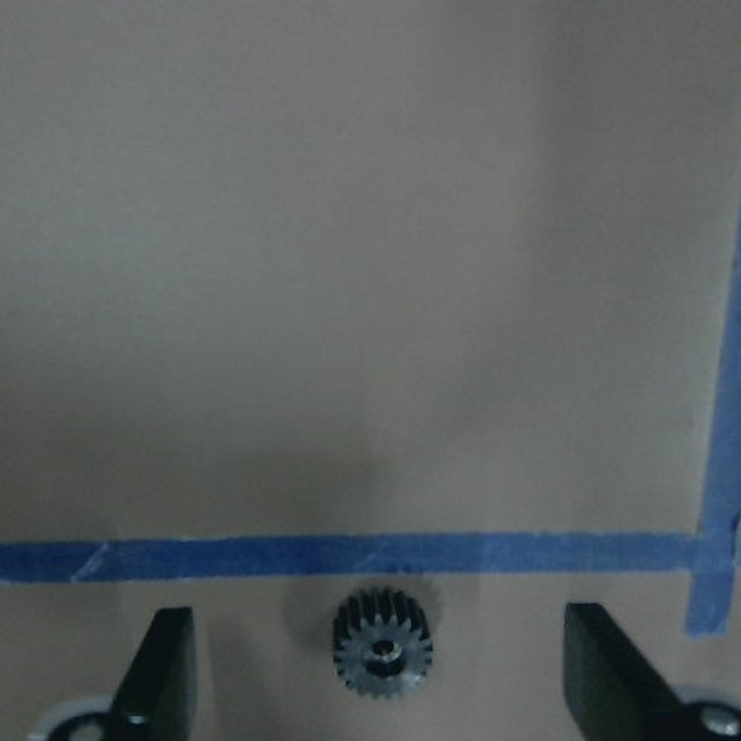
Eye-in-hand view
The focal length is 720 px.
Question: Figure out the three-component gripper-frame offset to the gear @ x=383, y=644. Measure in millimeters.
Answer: 1 millimeter to the right, 2 millimeters down and 3 millimeters back

